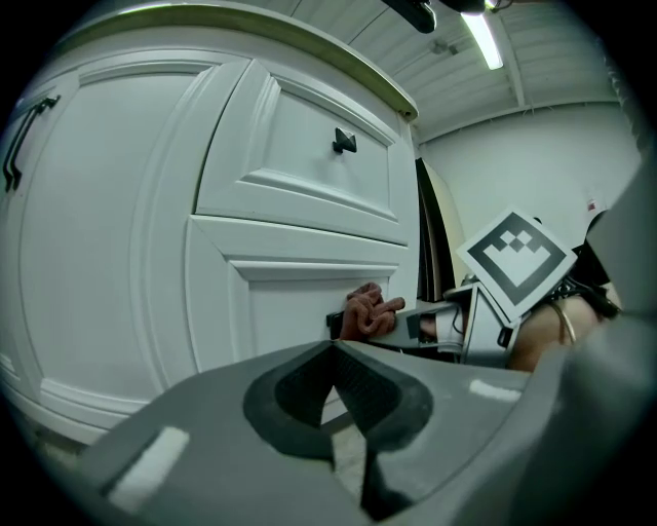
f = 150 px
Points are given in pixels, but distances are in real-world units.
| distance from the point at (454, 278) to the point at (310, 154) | 1.865 m. |
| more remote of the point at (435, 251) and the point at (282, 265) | The point at (435, 251). |
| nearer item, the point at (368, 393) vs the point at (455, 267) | The point at (368, 393). |
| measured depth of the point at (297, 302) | 0.149 m. |
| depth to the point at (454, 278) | 1.400 m. |
